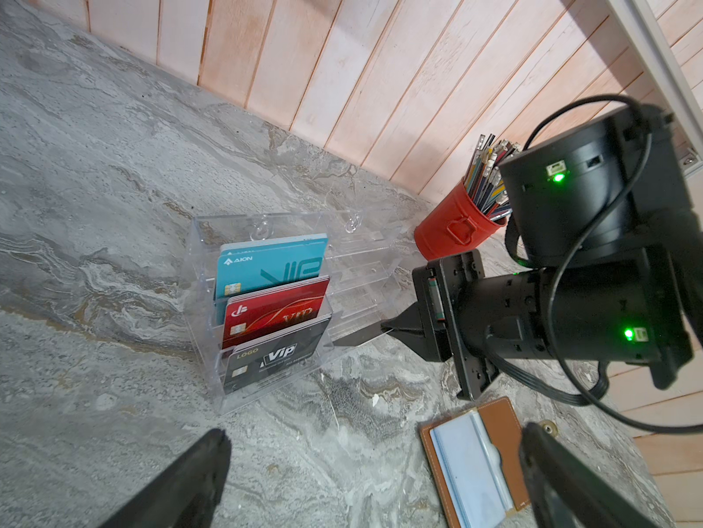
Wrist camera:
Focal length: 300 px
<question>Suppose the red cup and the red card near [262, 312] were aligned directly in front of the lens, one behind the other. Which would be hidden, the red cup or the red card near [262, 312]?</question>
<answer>the red cup</answer>
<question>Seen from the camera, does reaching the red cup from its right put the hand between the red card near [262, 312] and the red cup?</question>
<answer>no</answer>
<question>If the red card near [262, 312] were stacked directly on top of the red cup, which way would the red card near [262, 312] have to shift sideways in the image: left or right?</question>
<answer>right</answer>
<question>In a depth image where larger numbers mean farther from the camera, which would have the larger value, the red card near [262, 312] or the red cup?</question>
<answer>the red cup</answer>
